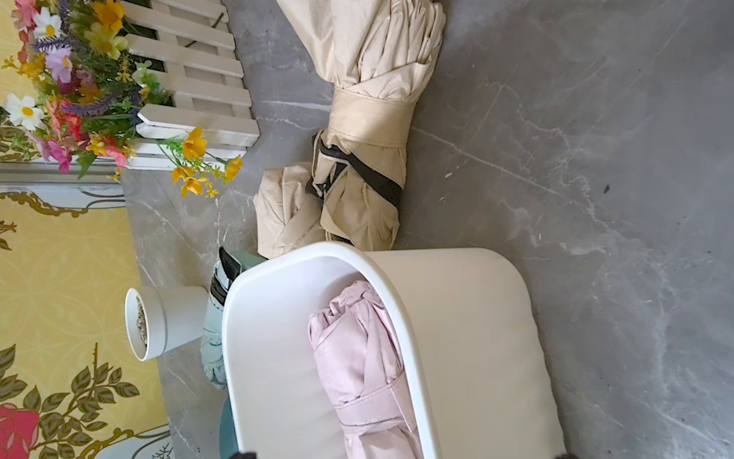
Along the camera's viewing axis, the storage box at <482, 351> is 0.19 m out.
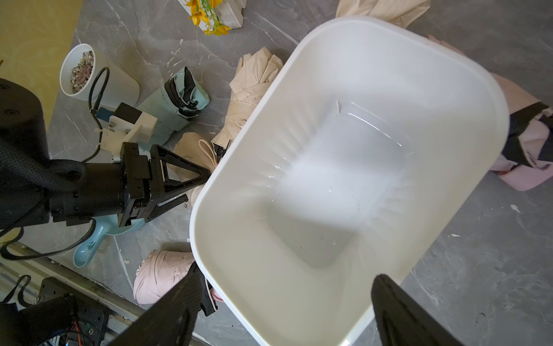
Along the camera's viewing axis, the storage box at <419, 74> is 0.17 m out.
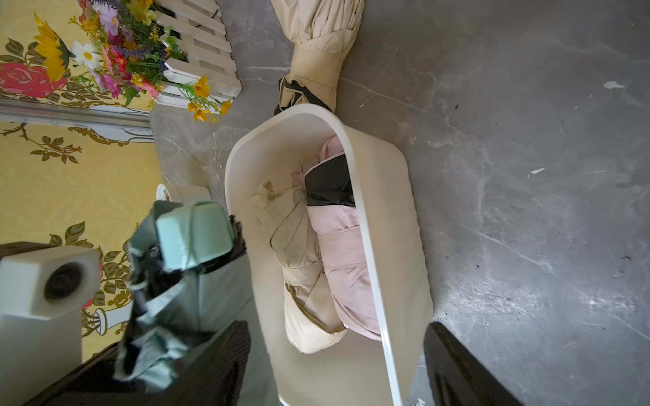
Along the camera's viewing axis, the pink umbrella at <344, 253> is 0.19 m out.
